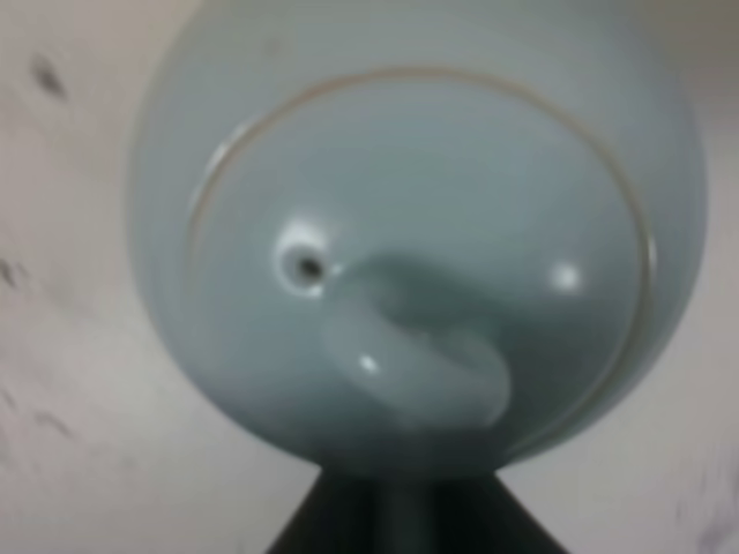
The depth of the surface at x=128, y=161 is twenty-four centimetres.
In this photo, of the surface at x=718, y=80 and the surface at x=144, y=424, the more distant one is the surface at x=144, y=424.
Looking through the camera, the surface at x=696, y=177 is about twenty-three centimetres away.
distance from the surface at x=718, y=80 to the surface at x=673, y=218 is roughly five centimetres
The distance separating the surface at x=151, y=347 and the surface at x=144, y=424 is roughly three centimetres.
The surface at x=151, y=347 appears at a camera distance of twenty-six centimetres.
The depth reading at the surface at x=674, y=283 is twenty-four centimetres.
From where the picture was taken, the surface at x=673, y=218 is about twenty-four centimetres away.
